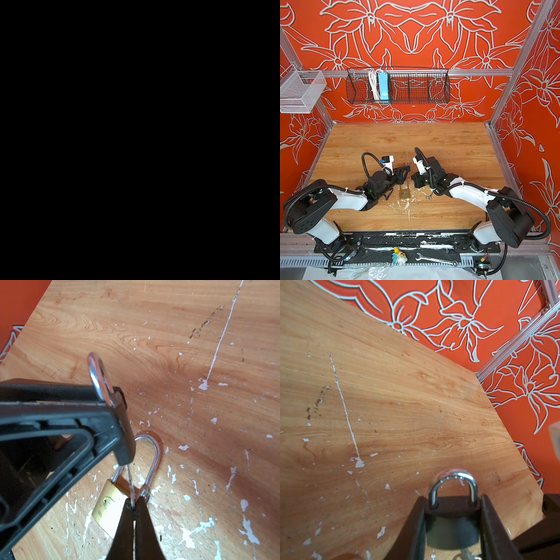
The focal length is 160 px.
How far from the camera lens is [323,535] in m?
0.163

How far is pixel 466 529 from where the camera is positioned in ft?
0.247

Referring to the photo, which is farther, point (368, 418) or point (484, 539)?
point (368, 418)

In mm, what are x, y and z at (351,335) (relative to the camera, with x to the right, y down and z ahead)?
(-129, -157, 338)

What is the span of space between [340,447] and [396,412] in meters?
0.105

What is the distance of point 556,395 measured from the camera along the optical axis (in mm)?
499

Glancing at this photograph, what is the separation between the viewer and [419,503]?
0.086 m

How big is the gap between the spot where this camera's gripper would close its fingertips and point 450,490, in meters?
0.184

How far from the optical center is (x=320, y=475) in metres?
0.186

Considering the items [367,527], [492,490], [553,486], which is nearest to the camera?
[367,527]

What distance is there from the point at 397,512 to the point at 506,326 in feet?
2.279

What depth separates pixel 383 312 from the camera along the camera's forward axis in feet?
1.479

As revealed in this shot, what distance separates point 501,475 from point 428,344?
0.461 metres

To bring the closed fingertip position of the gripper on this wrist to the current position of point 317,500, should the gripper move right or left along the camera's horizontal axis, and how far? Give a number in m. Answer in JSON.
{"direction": "left", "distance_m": 0.112}

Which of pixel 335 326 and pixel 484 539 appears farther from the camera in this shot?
pixel 335 326

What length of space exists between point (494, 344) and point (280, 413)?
70.9 cm

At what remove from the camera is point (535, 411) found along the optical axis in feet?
1.818

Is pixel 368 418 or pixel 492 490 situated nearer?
pixel 368 418

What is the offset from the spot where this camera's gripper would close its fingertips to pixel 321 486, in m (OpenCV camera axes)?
(-0.113, 0.014, 0.088)

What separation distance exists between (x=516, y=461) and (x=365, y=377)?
481mm

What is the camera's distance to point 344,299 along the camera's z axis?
41.1 centimetres

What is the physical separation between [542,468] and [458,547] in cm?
66.0

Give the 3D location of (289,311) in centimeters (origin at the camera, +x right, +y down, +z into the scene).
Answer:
(-19.6, -15.8, 28.3)

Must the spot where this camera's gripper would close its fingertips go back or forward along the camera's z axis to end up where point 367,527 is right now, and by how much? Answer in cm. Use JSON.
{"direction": "forward", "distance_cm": 8.7}

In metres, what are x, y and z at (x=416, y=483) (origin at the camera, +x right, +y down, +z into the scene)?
(-0.002, 0.087, 0.237)

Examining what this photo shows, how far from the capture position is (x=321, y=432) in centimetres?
20.9

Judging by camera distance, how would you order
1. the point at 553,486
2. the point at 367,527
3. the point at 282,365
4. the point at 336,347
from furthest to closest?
the point at 553,486 > the point at 336,347 > the point at 282,365 > the point at 367,527
